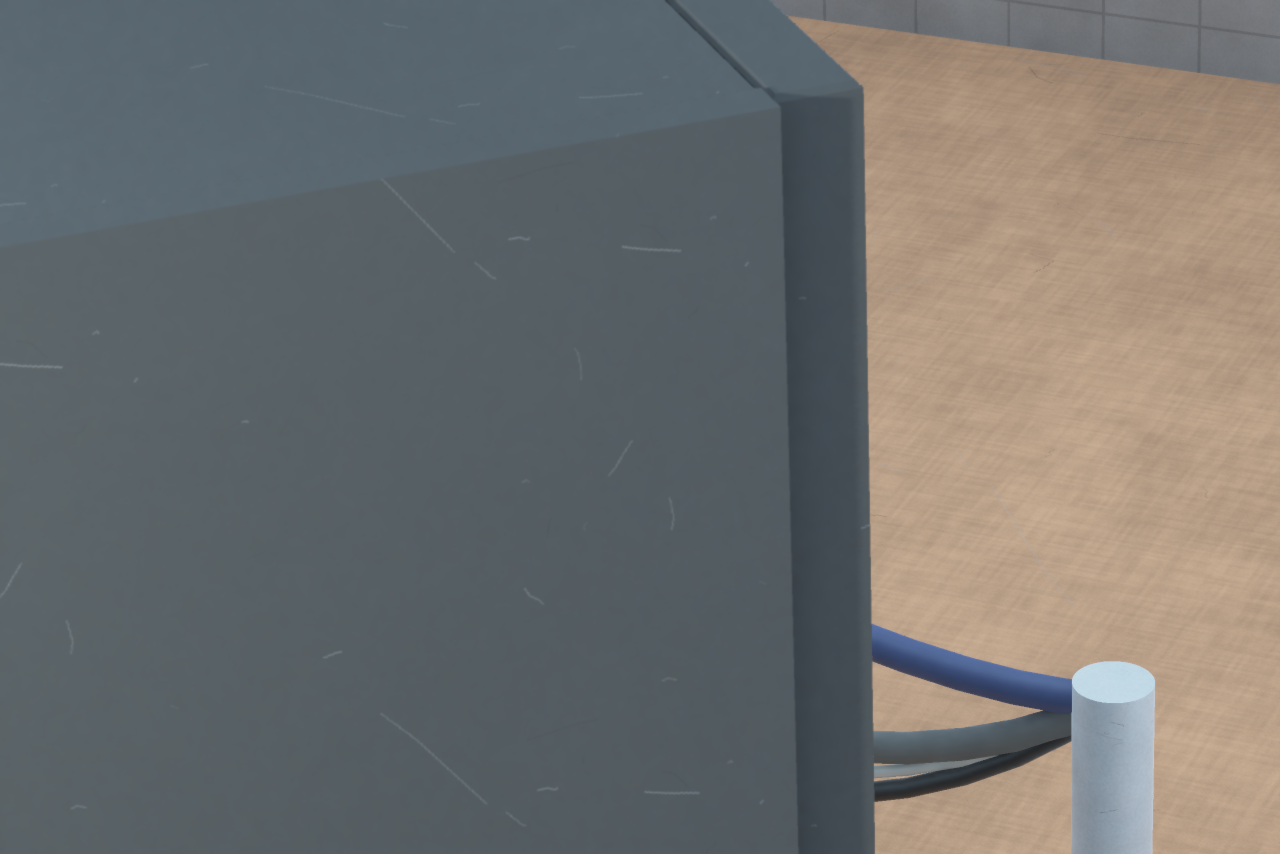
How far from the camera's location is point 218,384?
65.2 cm

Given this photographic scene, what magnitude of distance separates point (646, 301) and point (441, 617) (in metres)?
0.055

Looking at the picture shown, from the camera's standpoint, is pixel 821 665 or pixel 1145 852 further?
pixel 1145 852

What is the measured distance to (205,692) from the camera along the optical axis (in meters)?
0.672

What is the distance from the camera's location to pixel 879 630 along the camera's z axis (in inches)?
44.73

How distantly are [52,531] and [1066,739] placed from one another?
1.650 ft

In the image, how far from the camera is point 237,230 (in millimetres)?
643

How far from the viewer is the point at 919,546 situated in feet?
5.149

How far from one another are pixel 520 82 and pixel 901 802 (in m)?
0.774

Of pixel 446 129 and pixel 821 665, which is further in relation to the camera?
pixel 821 665

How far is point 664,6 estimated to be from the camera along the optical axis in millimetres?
700

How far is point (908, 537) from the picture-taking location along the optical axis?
5.168ft

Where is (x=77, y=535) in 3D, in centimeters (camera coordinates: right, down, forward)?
(-7.7, 1.5, 65.4)

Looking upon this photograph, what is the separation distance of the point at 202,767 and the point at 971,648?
0.848 metres

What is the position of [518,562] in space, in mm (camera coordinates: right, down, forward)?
(-17, 19, 681)

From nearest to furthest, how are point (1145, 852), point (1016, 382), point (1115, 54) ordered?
1. point (1145, 852)
2. point (1016, 382)
3. point (1115, 54)

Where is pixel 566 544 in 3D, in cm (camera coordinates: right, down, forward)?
(-1.1, 1.7, 68.2)

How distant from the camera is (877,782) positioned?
1.156 metres

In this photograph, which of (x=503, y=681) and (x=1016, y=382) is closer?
(x=503, y=681)

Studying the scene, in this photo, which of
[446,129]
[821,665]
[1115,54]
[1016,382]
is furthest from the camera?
[1115,54]

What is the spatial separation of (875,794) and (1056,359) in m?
0.553

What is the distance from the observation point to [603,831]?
2.317 ft

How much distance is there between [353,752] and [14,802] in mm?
50
